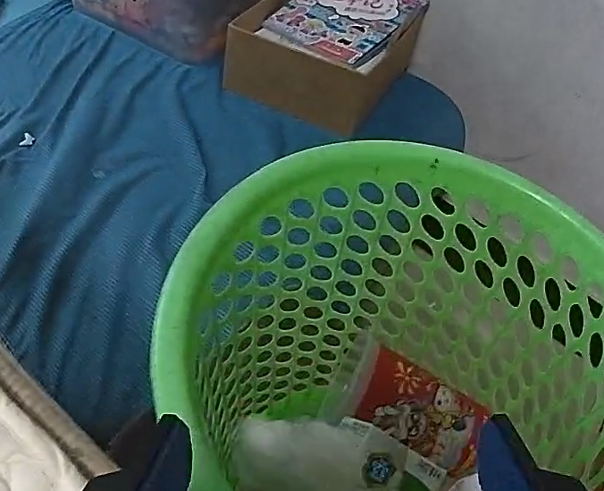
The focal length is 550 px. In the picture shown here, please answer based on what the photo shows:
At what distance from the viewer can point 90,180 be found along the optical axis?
643mm

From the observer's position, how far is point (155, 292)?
22.16 inches

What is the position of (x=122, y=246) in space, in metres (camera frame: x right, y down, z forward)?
(-0.199, -0.001, 0.590)

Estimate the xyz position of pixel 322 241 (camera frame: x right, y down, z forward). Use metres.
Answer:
(0.013, -0.003, 0.332)

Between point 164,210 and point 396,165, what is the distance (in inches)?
14.87

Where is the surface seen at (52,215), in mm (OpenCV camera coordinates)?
(-295, -39, 604)

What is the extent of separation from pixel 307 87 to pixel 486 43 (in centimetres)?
31.0

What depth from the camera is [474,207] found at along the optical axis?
32.8 centimetres

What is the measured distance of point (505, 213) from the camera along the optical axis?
32.3cm

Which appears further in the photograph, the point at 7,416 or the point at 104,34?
the point at 104,34

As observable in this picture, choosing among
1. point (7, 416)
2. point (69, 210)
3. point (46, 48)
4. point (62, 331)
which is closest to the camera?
point (7, 416)

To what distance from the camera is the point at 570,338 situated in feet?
1.039

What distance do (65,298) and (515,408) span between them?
44.9 centimetres

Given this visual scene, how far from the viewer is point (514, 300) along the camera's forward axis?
0.346 metres

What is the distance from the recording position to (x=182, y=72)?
79.5 cm

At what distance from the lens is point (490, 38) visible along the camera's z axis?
2.575ft

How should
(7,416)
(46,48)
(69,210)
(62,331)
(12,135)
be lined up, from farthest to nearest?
(46,48), (12,135), (69,210), (62,331), (7,416)

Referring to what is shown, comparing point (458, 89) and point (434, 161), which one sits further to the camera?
point (458, 89)

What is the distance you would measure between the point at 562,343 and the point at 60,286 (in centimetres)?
48.6

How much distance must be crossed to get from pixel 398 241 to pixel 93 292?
353 mm

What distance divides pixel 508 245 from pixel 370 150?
0.109m

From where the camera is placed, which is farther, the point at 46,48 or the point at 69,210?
the point at 46,48

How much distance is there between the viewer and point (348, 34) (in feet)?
2.509
